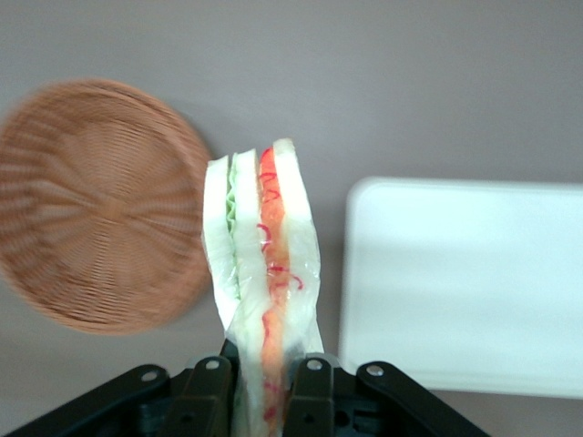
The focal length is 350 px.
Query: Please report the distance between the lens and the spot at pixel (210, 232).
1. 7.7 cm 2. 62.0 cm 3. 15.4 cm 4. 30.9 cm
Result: 3. 15.4 cm
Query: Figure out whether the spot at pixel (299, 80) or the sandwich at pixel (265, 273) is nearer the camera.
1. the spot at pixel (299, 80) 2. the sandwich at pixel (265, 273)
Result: 2. the sandwich at pixel (265, 273)
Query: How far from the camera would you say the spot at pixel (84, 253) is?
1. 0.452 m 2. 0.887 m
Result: 1. 0.452 m
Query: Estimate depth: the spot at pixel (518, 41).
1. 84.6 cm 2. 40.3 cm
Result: 2. 40.3 cm
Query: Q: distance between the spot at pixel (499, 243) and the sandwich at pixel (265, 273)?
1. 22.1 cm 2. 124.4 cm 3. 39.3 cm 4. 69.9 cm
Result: 3. 39.3 cm
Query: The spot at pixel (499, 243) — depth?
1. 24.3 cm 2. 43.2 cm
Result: 2. 43.2 cm
